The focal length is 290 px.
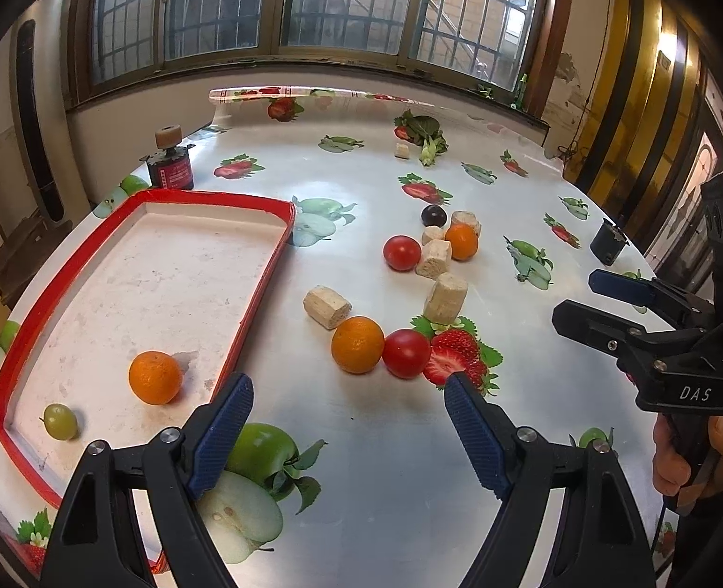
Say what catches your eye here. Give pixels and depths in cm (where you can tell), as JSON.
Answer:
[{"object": "tomato", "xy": [406, 353], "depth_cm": 17.5}, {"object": "green grape", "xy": [61, 420]}, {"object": "dark jar", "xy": [171, 171], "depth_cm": 26.9}, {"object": "black cup", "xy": [608, 243]}, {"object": "dark plum", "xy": [434, 215], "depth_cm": 30.3}, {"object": "orange", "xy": [358, 345], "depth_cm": 16.9}]

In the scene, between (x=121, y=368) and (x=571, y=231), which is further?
(x=571, y=231)

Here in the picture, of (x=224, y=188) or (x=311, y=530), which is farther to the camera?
(x=224, y=188)

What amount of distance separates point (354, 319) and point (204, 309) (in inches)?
4.55

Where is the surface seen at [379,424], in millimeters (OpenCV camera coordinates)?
(11, 80, 165)

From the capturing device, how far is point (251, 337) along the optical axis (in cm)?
19.1

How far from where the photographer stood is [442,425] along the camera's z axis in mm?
170

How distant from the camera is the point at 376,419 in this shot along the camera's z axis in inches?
6.58

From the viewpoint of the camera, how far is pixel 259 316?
20.4 centimetres

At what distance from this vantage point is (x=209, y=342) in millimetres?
179

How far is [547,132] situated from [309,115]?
1.288 m

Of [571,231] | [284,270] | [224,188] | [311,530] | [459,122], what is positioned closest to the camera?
[311,530]

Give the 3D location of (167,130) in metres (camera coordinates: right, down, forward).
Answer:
(-0.222, -0.193, 0.239)

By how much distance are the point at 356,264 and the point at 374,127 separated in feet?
1.396

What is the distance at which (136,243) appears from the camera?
229mm

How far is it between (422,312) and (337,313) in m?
0.076

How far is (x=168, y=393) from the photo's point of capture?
133 millimetres

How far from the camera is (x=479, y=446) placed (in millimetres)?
78
